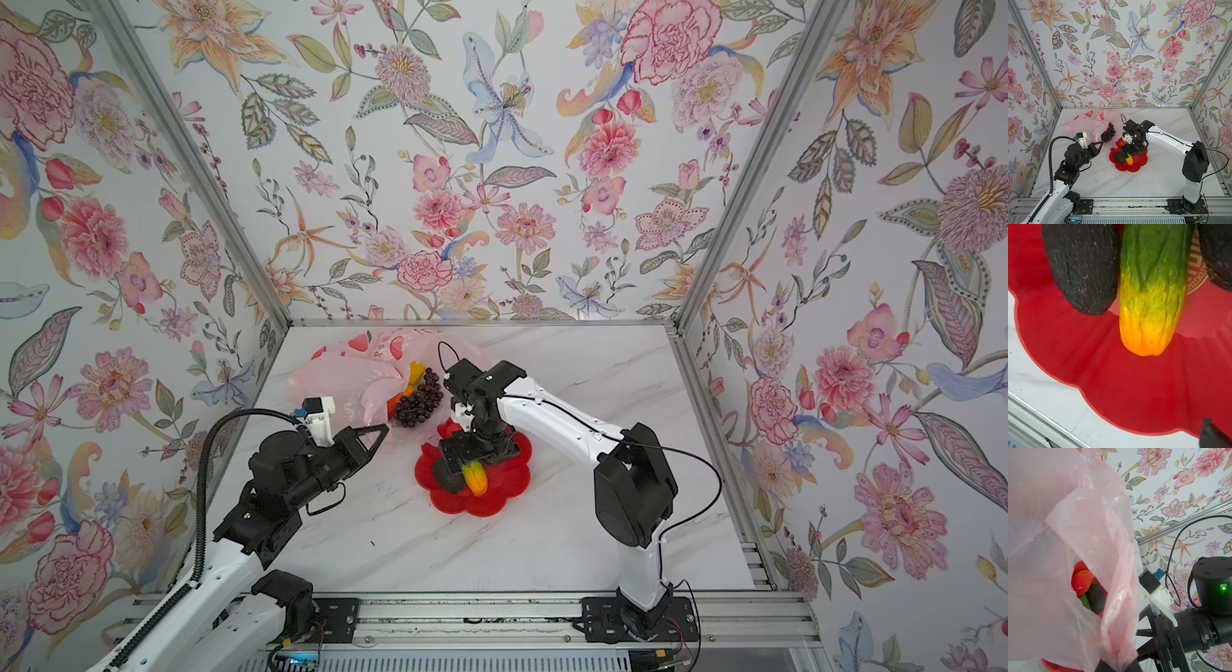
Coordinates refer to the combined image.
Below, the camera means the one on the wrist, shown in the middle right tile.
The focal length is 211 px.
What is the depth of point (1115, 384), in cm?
19.1
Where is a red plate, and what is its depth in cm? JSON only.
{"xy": [1225, 391], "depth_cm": 16.4}
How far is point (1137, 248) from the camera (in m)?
0.129
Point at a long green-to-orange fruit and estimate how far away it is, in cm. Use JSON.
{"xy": [1157, 250], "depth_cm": 12.5}
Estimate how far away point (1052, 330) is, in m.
0.190
